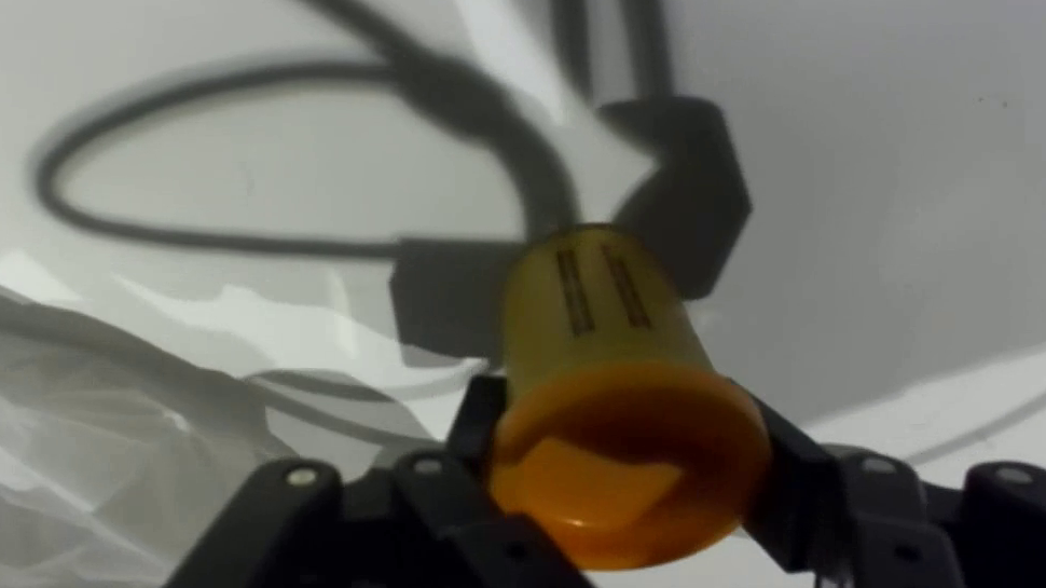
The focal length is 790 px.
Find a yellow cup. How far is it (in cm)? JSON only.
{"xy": [595, 309], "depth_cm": 14.9}
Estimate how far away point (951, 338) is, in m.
0.201
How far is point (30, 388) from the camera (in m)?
0.174
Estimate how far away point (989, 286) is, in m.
0.189
